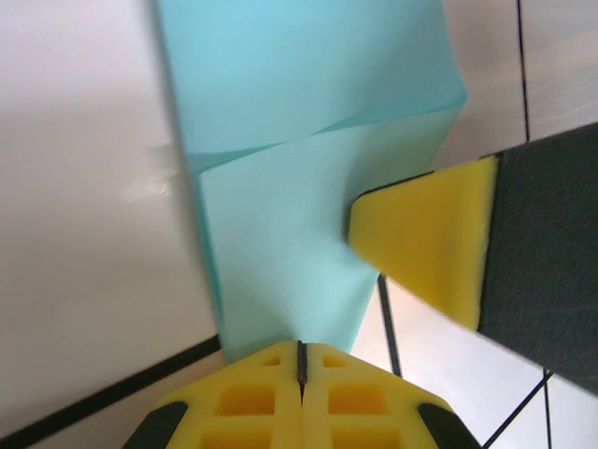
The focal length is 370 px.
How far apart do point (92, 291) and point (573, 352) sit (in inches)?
3.42

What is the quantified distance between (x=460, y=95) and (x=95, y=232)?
4.84 inches

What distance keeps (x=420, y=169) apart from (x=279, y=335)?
7.0 centimetres

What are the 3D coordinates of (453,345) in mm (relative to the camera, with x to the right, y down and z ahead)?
(59, 45, 138)

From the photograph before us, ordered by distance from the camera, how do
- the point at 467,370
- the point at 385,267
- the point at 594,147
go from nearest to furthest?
the point at 594,147 < the point at 385,267 < the point at 467,370

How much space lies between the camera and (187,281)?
8.0cm

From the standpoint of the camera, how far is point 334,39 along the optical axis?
97 mm

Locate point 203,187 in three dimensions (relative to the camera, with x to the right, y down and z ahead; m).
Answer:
(-0.020, -0.008, 0.080)

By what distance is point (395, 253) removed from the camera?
0.09m

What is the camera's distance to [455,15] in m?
0.13

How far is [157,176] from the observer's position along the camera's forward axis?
2.95 inches

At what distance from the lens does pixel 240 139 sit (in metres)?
0.08

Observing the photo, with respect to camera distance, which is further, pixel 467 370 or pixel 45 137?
pixel 467 370

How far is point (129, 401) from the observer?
0.07 metres

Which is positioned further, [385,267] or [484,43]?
[484,43]

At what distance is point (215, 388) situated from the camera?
0.07 metres

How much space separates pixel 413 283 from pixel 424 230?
12 millimetres

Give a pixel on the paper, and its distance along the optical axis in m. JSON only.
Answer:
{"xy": [308, 140], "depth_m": 0.095}
